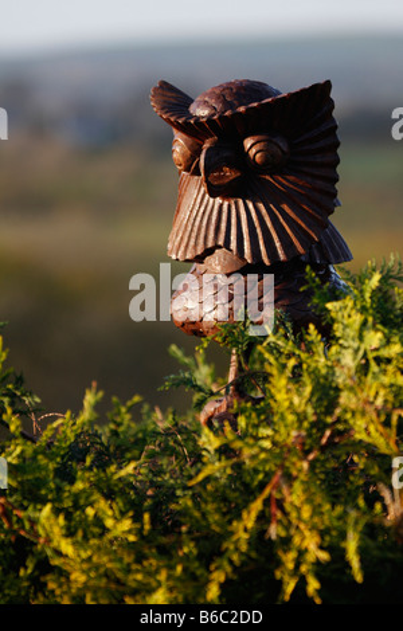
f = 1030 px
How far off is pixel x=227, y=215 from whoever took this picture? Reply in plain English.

The distance between the lens and pixel x=227, y=215 is 1.081 m.

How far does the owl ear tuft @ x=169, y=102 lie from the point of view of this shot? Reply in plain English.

Seen from the camera, the owl ear tuft @ x=169, y=102 lies at a depth of 1.100 m.

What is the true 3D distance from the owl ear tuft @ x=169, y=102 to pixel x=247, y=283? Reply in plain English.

The distance separating the owl ear tuft @ x=169, y=102 and pixel x=247, y=283 is roughly 0.212 m.

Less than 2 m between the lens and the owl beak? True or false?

true

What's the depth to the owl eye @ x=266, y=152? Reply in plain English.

The owl eye @ x=266, y=152 lies at roughly 1.044 m from the camera.

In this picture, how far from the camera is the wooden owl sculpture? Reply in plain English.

From where the picture was taken, the wooden owl sculpture is about 1.076 m away.

